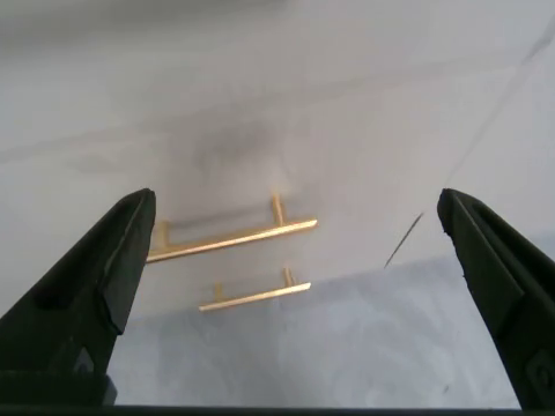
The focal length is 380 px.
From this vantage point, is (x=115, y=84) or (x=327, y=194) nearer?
(x=115, y=84)

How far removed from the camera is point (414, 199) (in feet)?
1.43

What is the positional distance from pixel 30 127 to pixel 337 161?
215mm

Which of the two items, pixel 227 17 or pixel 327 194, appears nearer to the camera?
pixel 227 17

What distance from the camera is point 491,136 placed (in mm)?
345

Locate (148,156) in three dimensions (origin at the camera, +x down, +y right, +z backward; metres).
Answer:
(-0.034, -0.085, -0.247)

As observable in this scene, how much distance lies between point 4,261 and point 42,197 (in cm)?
11.4

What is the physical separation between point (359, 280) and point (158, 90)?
0.61m

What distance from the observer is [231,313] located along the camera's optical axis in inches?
28.78

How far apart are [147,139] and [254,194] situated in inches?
4.66

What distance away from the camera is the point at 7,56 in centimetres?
16.2

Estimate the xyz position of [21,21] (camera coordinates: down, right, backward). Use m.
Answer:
(-0.076, -0.105, -0.151)

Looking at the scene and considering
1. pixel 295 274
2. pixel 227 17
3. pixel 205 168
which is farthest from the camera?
pixel 295 274

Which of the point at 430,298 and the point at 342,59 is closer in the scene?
the point at 342,59

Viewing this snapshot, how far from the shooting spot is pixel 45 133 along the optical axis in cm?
20.6

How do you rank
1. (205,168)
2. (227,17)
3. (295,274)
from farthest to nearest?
(295,274), (205,168), (227,17)

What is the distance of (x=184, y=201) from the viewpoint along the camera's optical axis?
30.9 cm

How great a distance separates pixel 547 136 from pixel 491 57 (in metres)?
0.17

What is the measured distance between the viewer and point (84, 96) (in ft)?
0.63

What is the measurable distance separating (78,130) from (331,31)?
5.91 inches

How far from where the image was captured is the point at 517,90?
11.46 inches

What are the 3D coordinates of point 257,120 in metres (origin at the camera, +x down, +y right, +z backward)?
(-0.057, -0.013, -0.245)

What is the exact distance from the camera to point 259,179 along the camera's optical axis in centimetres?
30.8
